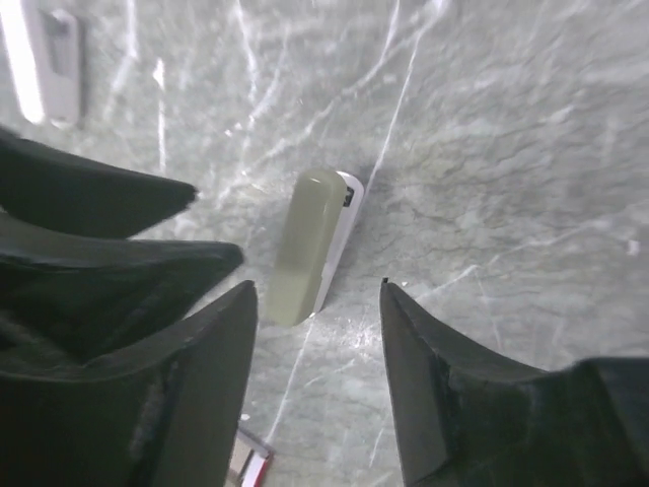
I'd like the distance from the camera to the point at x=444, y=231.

Approximately 25.5 cm

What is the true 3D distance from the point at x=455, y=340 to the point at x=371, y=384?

Approximately 20.2 cm

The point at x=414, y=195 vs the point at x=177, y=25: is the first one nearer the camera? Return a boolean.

True

